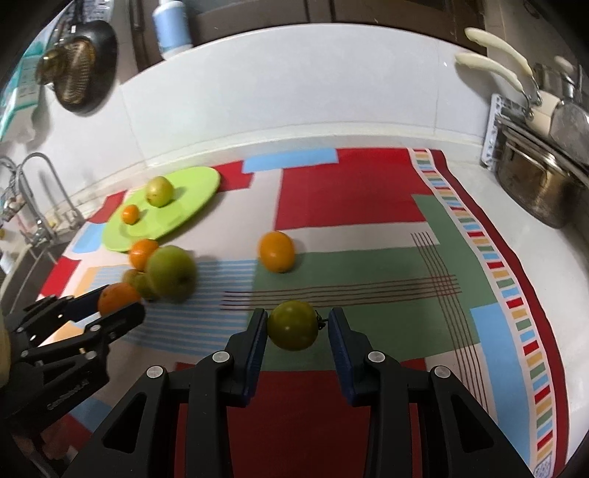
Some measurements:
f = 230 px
Of the orange near [275, 248] and the green tomato near [293, 325], the more remote from the camera is the orange.
The true width of the orange near [275, 248] is 31 mm.
The actual distance between the green tomato near [293, 325] and the orange near [275, 248] is close to 92 mm.
